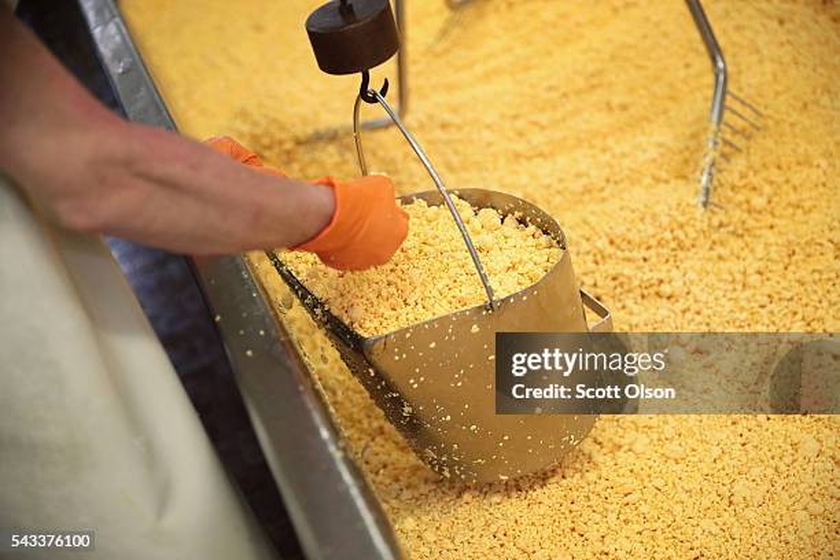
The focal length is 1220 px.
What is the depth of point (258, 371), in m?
1.220
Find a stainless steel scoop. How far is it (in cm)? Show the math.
Location: (463, 357)
Opposite edges: (378, 94), (493, 478)
Apparent size = √((493 − 378)² + (478 − 94)²) = 401 px
True size ≈ 44.0 cm
Depth = focal length × true size / apparent size = 1220 × 44.0 / 401 = 133.9 cm
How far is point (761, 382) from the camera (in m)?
1.576
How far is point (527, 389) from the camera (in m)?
1.350
